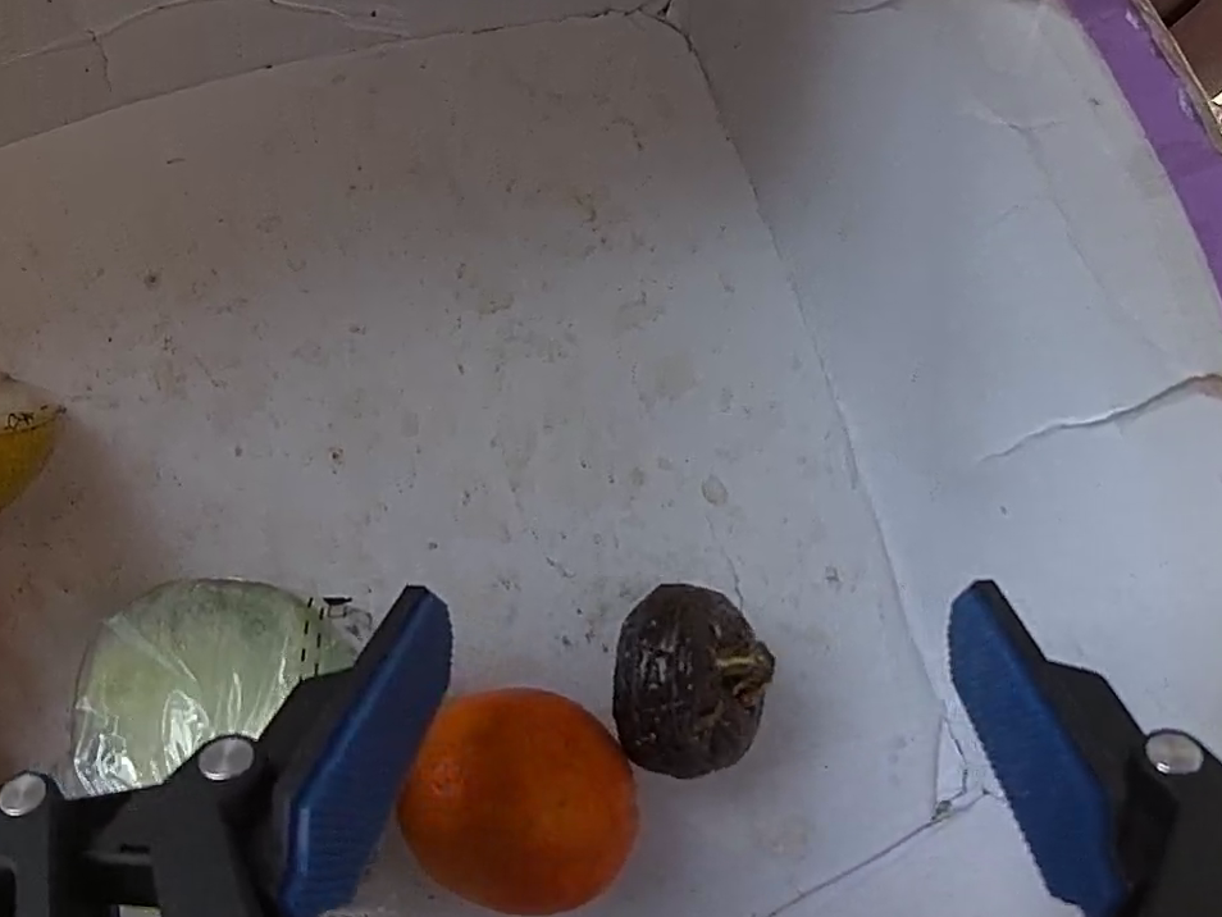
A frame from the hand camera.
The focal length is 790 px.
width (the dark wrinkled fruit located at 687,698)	3.0cm.
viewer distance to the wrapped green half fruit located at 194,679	10.5cm.
